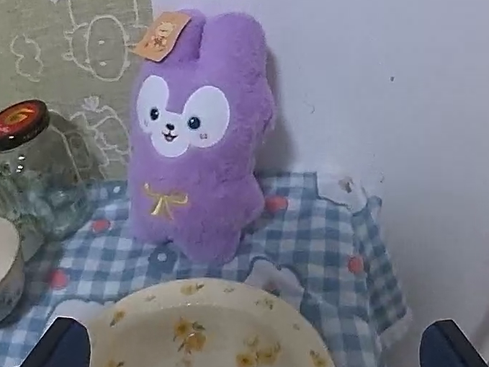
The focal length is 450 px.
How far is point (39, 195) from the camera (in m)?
0.41
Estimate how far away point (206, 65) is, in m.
0.35
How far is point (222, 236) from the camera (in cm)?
39.7
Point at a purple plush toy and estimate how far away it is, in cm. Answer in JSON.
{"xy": [203, 105], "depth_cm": 35.1}
